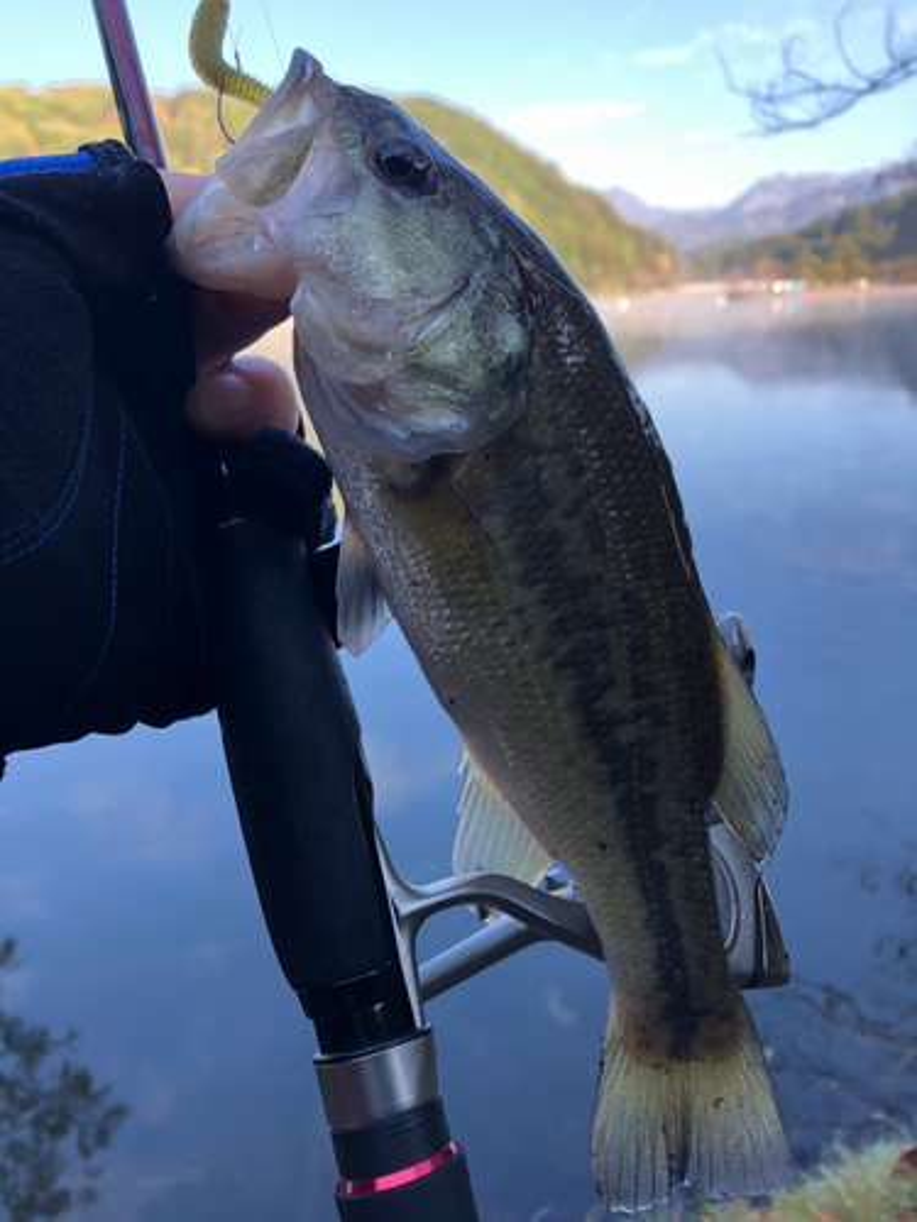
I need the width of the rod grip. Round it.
Looks like 0.03 meters.
